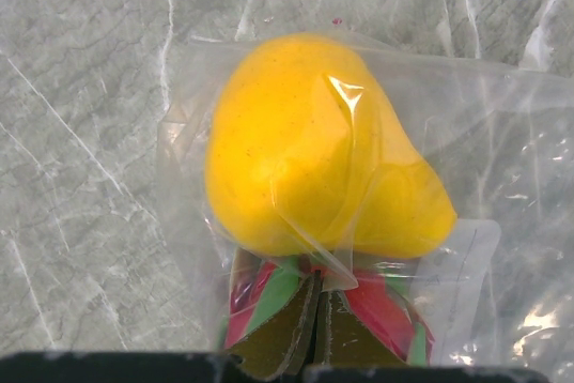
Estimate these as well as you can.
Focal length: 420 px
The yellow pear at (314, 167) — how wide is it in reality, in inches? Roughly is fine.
3 in.
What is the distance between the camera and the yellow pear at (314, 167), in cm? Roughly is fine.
13 cm.
